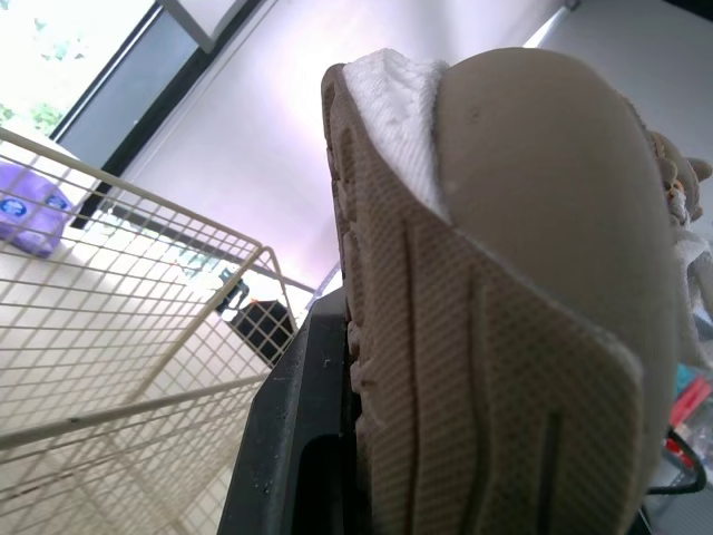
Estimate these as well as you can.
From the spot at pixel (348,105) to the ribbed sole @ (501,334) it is 0.040 meters.
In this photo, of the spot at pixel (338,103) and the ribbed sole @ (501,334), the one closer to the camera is the ribbed sole @ (501,334).
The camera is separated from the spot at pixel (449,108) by 0.064 meters.
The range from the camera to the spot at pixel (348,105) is 0.065 meters.
